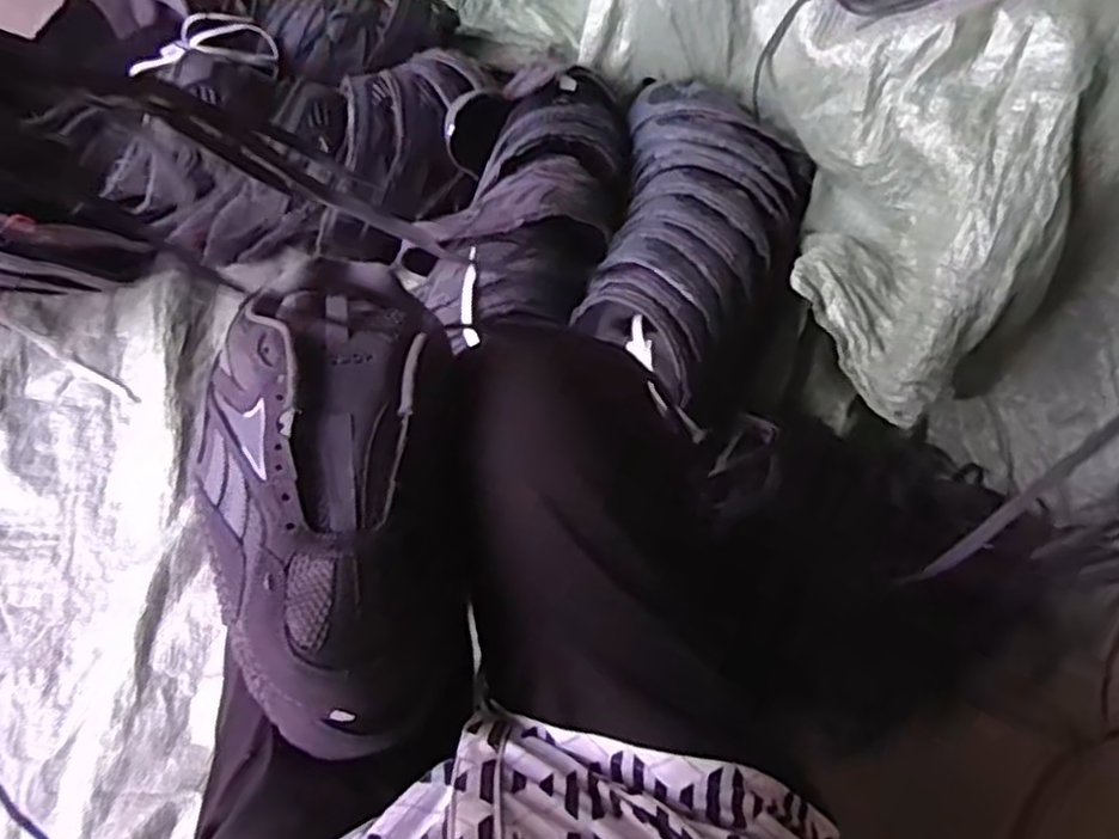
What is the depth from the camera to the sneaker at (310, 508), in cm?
43.0
